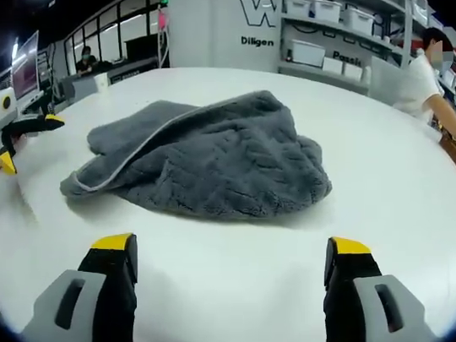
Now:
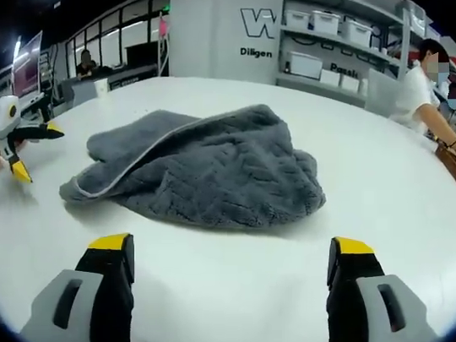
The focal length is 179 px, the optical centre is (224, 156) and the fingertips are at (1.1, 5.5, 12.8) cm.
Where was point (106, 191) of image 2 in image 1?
[106, 184]
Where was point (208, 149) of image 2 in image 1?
[209, 136]
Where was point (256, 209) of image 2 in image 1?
[259, 197]
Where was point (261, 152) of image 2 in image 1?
[264, 138]
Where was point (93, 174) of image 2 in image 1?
[93, 168]
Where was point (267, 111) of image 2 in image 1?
[269, 97]
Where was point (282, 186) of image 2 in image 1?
[286, 173]
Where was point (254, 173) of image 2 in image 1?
[257, 160]
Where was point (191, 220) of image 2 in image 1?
[193, 211]
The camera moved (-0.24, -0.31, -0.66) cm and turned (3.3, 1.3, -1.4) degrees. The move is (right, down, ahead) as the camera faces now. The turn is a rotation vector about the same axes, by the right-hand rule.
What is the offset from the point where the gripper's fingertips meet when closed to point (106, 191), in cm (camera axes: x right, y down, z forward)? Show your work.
Same point in image 1: (106, 184)
Lens distortion: too large to triangulate
Depth ≈ 15.9 cm
Right of the camera ≈ -12.7 cm
Down from the camera ≈ 3.7 cm
From the fingertips = (right, down, depth) - fingertips = (-12.7, 3.7, 15.9) - (1.1, 5.5, 12.8) = (-13.8, -1.8, 3.1) cm
Between the fingers? no
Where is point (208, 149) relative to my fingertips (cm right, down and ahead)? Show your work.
Same point in image 1: (209, 136)
Lens distortion: small
Corrected for the turn = (209, 136) rotated by (-3.3, -1.3, 1.4) degrees = (205, 146)
Parallax in x = 205 - 208 = -3 px, too small to triangulate
Depth ≈ 21.9 cm
Right of the camera ≈ -2.1 cm
Down from the camera ≈ -1.0 cm
From the fingertips = (right, down, depth) - fingertips = (-2.1, -1.0, 21.9) - (1.1, 5.5, 12.8) = (-3.2, -6.5, 9.1) cm
Between the fingers? no
